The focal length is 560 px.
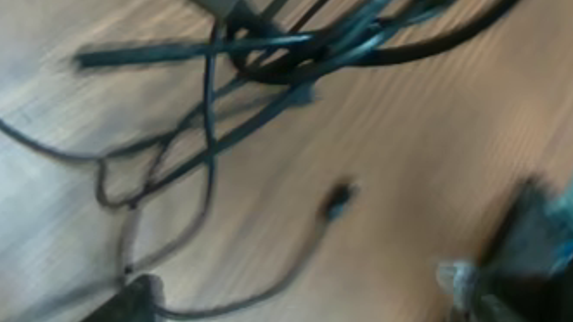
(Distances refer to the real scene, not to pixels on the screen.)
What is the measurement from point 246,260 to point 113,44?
0.590 feet

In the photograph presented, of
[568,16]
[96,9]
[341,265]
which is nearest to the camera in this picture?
[96,9]

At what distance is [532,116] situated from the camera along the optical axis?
1.978 feet

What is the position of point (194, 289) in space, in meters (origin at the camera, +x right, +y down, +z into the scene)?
(-0.062, 0.087, 0.396)

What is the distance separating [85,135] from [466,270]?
34.9 cm

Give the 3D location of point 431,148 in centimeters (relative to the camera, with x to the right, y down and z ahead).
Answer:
(13.6, -1.3, 52.3)

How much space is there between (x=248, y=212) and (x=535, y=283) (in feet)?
0.737

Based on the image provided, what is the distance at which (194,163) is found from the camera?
408mm

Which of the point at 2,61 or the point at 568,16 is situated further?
the point at 568,16

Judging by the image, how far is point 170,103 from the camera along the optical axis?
40.6cm

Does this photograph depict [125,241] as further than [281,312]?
No

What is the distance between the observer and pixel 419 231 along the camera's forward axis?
0.499m

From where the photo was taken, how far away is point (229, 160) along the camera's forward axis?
0.422 meters

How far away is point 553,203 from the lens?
559 millimetres

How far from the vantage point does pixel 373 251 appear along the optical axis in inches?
18.54

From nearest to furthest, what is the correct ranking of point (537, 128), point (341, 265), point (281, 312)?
point (281, 312), point (341, 265), point (537, 128)

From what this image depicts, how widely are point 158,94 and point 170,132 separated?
2.8 cm

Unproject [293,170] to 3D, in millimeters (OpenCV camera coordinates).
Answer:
(6, 7, 447)

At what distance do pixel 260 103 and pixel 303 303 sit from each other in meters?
0.156

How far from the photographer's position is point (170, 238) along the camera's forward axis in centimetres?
39.3

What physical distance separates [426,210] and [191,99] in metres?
0.234

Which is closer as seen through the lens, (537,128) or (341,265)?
(341,265)

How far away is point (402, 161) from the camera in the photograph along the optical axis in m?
0.502
